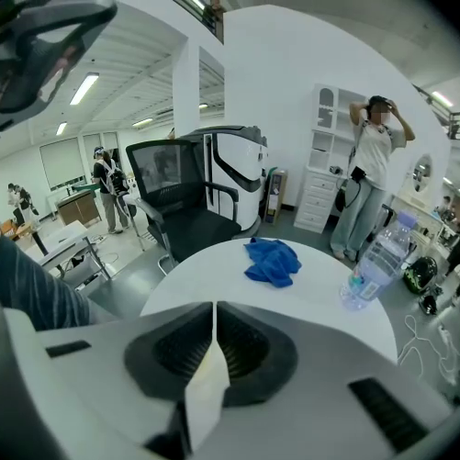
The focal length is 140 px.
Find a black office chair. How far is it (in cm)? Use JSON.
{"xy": [182, 198], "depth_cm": 98.3}
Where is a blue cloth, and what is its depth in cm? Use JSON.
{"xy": [273, 261], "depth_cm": 26.2}
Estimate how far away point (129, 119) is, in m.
3.853
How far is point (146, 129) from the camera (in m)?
4.504
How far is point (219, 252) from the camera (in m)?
0.348
